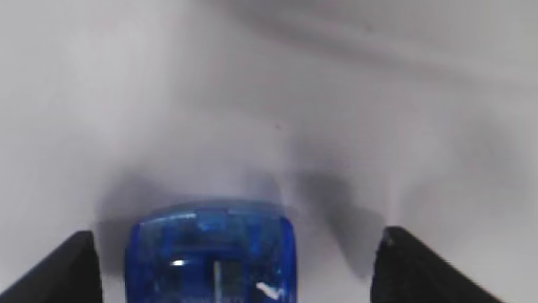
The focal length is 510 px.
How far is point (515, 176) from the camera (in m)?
0.12
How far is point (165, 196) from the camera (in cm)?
11.9
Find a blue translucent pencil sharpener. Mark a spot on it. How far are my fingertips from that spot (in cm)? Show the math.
Where the fingertips would meet: pixel (233, 244), depth: about 12.1 cm
Blue translucent pencil sharpener: pixel (211, 266), depth: about 10.6 cm
Ahead = object depth - fingertip depth = 10.6 - 12.1 = -1.5 cm
Right of the fingertips: about -0.4 cm
Down from the fingertips: about 0.1 cm
Distance = sqrt(ahead^2 + right^2 + down^2) = sqrt((-1.5)^2 + (-0.4)^2 + 0.1^2) = 1.6 cm
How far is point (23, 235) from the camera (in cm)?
12.2
